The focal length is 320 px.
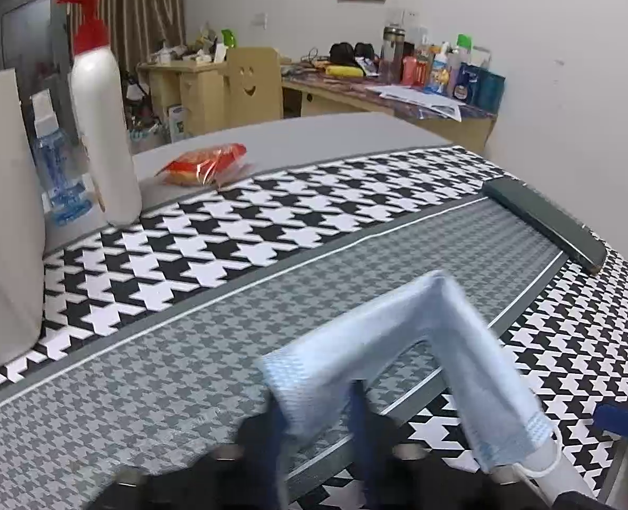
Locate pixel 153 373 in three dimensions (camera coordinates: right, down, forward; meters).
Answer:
(-0.079, 0.055, 0.137)

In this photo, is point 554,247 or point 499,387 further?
point 554,247

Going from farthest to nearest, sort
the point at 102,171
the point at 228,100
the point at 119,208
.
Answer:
the point at 228,100
the point at 119,208
the point at 102,171

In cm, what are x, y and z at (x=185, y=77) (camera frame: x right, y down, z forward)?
(-72.1, -104.6, 155.4)

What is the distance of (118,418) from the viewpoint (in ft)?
0.377

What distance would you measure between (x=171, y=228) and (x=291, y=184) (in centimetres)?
11.4

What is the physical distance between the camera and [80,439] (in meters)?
0.102

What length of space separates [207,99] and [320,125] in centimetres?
133.7

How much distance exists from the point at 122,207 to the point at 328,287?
173mm

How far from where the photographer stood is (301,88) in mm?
835

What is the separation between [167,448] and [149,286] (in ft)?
0.341

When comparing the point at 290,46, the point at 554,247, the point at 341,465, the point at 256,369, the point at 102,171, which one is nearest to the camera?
the point at 341,465

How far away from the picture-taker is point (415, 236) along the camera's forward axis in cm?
24.1

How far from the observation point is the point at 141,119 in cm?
211.0

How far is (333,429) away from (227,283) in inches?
4.15

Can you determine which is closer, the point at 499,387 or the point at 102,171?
the point at 499,387

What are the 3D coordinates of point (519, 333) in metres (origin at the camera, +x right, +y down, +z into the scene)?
(0.131, 0.045, 0.172)

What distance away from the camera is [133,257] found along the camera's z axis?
20.2 centimetres

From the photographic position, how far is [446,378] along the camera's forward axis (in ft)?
0.473

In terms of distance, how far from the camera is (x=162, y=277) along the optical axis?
189 millimetres

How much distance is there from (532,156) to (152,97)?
269.0cm

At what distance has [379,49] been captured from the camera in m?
1.192

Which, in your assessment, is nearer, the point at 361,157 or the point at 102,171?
the point at 102,171
